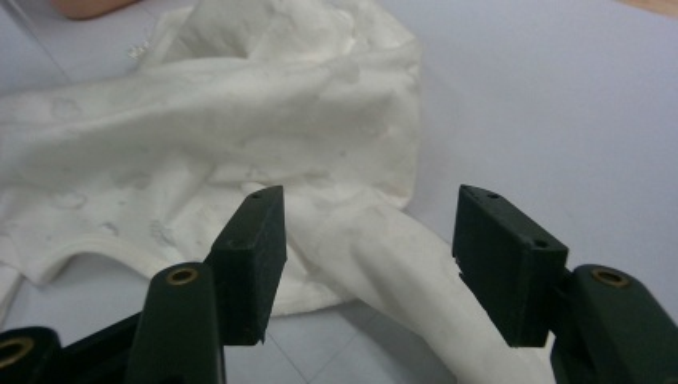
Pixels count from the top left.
What's the camera's distance to pixel (443, 330)? (in mm) A rough figure will do. Write numbers in words.
=> one hundred thirty-two millimetres
So how far away from us is pixel (149, 170) in this picture? (in mm) A rough figure will do. Write numbers in words.
=> one hundred eighty-six millimetres
Out of pixel (85, 266) and pixel (579, 124), which one is the farther away?
=> pixel (579, 124)
How far off is pixel (387, 340) from whoever took this picture? (in mm) A rough figure will do. Write numbers in words.
=> one hundred fifty millimetres
Can you see whether pixel (392, 135) or pixel (651, 104) is farther from the camera?
=> pixel (651, 104)
Tell me the distance between pixel (443, 330) and pixel (579, 124). (in mm) A rough figure will do. Write numbers in words.
=> one hundred seventy-three millimetres
how far between pixel (387, 340) and pixel (85, 266)
(in mm) A rough figure will do. Write numbers in words.
=> one hundred fifty-five millimetres
